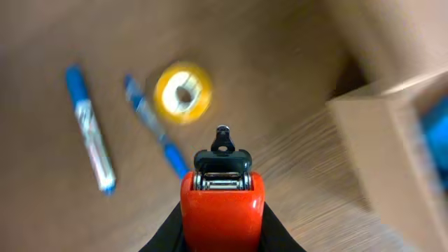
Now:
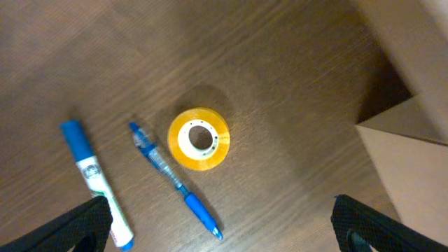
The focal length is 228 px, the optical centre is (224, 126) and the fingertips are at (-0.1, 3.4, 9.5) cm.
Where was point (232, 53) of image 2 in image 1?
[222, 23]
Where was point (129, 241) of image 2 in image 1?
[111, 183]
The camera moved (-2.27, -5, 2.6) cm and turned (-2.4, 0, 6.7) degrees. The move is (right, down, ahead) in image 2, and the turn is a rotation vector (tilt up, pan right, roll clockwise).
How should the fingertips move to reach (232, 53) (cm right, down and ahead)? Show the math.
Same point in image 1: (222, 23)
Lens distortion: small
Without the rotation = (222, 23) rotated by (2.4, 0, -6.7) degrees = (209, 12)
Parallax in y = 12 - 53 = -41 px
Pixels from centre = 12 - 126 = -114 px
Depth = (focal length * move down - pixels from centre * move ahead) / parallax = (228 * (-5) - (-114) * 2.6) / (-41) = (-1140 - (-296.4)) / (-41) = -843.6 / (-41) = 20.6 cm
Right of the camera = (x - centre x) * depth / focal length = (232 - 224) * 20.6 / 228 = 0.7 cm
Down from the camera = (y - centre y) * depth / focal length = (53 - 126) * 20.6 / 228 = -6.6 cm
Offset = (right, down, depth) - fingertips = (0.7, -6.6, 20.6) - (-0.1, 3.4, 9.5) = (0.8, -10.0, 11.1) cm
Between the fingers? no
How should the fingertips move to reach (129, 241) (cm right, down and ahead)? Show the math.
Same point in image 1: (111, 183)
Lens distortion: small
Without the rotation = (111, 183) rotated by (2.4, 0, -6.7) degrees = (119, 186)
Parallax in y = 186 - 241 = -55 px
Pixels from centre = 186 - 126 = 60 px
Depth = (focal length * move down - pixels from centre * move ahead) / parallax = (228 * (-5) - 60 * 2.6) / (-55) = (-1140 - 156) / (-55) = -1296 / (-55) = 23.6 cm
Right of the camera ~ -10.0 cm
Down from the camera ~ 12.0 cm
Offset = (right, down, depth) - fingertips = (-10.0, 12.0, 23.6) - (-0.1, 3.4, 9.5) = (-9.9, 8.6, 14.1) cm
Between the fingers? no
